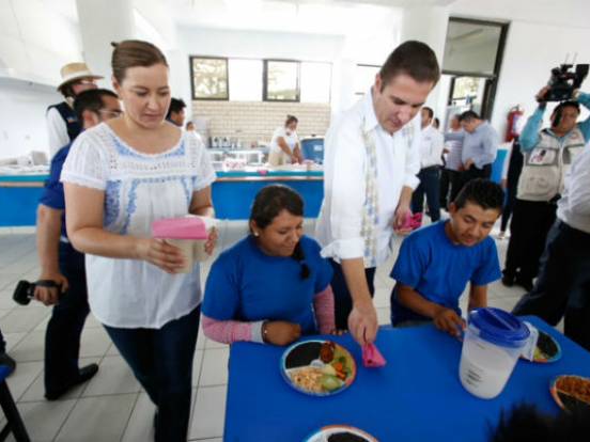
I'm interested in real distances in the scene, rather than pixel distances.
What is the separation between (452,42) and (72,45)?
6824 mm

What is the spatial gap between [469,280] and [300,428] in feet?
3.38

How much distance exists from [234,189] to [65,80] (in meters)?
2.05

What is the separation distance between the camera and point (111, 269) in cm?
103

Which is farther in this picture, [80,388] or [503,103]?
[503,103]

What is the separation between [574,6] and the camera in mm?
5535

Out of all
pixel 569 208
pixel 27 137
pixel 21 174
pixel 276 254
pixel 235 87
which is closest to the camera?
pixel 276 254

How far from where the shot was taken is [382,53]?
781 cm

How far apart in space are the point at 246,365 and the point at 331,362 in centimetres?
24

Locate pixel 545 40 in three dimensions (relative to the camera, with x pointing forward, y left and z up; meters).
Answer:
(5.74, -4.57, 3.30)

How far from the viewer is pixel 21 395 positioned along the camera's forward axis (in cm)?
178

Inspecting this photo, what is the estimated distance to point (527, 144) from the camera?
2858 mm

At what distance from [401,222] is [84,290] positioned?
1.56 meters

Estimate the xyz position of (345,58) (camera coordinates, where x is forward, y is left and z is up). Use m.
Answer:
(7.71, -1.24, 3.97)

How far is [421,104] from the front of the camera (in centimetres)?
103

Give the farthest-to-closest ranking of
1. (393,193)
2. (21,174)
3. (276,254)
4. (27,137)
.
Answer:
(27,137) > (21,174) > (393,193) > (276,254)

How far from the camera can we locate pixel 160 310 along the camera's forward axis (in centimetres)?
109

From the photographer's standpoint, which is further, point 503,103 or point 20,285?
point 503,103

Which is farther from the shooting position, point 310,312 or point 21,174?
point 21,174

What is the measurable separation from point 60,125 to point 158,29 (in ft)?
15.3

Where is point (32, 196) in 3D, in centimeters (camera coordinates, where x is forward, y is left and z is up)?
(380, 312, 29)

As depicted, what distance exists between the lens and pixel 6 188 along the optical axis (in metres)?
3.70

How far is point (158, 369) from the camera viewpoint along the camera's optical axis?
1194 millimetres
